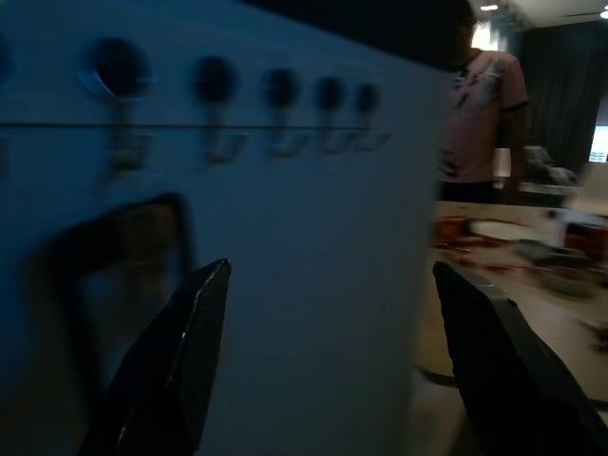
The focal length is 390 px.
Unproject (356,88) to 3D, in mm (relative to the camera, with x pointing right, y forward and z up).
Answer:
(34, 272, 97)

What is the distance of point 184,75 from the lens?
0.156 metres

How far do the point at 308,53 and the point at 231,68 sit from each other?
2.53 inches

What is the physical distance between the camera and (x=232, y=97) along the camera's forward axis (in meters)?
0.180

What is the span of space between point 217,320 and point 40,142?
8.0cm

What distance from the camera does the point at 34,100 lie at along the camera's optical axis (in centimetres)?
11.4

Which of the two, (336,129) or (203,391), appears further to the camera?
(336,129)

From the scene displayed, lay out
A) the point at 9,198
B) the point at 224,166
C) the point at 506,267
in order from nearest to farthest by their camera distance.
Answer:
the point at 9,198, the point at 224,166, the point at 506,267

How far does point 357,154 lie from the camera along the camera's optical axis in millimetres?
292

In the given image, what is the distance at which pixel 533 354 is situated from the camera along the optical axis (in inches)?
2.83

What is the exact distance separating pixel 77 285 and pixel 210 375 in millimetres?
68

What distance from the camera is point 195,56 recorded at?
0.519 feet

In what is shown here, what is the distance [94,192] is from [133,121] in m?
0.029

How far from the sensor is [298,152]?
23.5 centimetres

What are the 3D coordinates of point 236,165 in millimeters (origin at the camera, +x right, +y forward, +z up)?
(-36, 191, 30)

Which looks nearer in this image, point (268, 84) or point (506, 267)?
point (268, 84)

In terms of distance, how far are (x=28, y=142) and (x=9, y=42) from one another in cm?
2.7

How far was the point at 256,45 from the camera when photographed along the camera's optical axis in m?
0.188

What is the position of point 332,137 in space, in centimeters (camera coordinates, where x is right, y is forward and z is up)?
(1.6, 26.1, 6.0)

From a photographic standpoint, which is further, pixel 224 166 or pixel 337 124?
pixel 337 124

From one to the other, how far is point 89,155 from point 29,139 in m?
0.017

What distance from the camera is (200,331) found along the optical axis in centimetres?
8.4

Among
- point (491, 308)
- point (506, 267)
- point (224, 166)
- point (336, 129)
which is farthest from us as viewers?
point (506, 267)
